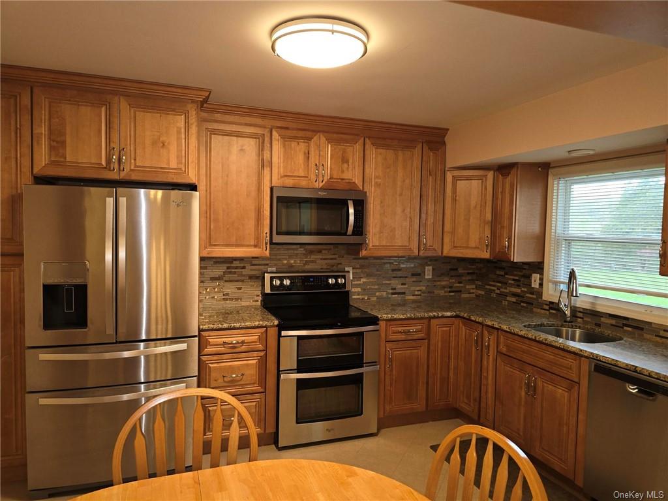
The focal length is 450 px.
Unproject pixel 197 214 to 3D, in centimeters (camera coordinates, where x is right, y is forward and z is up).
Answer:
(-81, 269, 21)

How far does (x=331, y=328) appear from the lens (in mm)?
3090

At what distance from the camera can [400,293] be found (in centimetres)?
399

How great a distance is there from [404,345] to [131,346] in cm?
184

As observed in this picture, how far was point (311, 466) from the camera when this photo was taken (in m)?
1.47

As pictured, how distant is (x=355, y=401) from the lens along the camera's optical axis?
3203 millimetres

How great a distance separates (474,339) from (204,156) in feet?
7.57

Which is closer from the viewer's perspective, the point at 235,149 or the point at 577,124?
the point at 577,124

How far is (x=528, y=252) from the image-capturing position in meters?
3.44

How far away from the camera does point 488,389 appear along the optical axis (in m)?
3.18

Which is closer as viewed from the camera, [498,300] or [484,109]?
[484,109]

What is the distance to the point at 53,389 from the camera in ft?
8.04

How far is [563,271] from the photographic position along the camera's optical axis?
3381 millimetres

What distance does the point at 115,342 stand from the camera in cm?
254

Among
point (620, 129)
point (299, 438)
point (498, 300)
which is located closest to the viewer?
point (620, 129)

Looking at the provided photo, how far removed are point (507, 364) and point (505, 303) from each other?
3.12 feet

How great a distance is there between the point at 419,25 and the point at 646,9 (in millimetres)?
903

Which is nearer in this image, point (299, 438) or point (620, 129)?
point (620, 129)

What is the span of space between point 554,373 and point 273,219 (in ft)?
6.68

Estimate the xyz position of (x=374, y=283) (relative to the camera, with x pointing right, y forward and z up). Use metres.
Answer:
(0.34, 3.89, -0.28)

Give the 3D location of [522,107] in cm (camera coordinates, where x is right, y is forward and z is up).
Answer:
(121, 291, 92)

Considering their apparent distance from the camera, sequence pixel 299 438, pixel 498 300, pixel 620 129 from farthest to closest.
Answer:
1. pixel 498 300
2. pixel 299 438
3. pixel 620 129

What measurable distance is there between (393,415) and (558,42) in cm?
264
